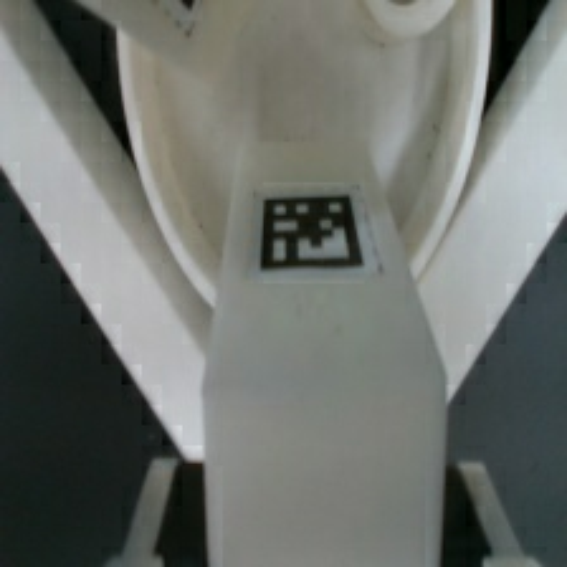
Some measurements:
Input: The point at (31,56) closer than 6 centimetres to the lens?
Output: no
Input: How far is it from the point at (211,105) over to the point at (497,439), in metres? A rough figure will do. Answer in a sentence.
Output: The direct distance between the point at (211,105) and the point at (497,439) works out to 0.12 metres.
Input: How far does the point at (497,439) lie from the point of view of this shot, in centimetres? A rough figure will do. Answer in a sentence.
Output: Relative to the camera, the point at (497,439) sits at a depth of 15 centimetres.
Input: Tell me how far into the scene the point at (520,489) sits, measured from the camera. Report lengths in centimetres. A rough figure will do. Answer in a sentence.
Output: The z-distance from the camera to the point at (520,489) is 15 centimetres.
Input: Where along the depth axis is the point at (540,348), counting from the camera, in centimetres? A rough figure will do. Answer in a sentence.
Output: In camera coordinates, the point at (540,348) has a depth of 14 centimetres.
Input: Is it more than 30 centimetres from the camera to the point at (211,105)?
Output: no
